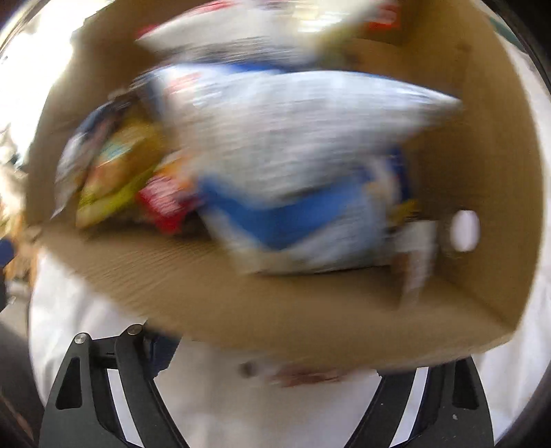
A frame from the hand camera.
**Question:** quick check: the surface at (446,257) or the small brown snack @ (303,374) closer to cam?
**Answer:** That's the surface at (446,257).

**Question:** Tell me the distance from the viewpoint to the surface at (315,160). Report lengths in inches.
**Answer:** The surface at (315,160) sits about 1.7 in away.

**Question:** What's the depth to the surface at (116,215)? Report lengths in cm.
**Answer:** I'd say 10.8 cm.

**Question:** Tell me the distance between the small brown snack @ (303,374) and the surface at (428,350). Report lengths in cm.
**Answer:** ~8.2 cm

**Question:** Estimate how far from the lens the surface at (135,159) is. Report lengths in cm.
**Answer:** It's about 10.6 cm away.

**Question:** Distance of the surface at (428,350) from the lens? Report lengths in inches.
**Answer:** It's roughly 1.4 in from the lens.

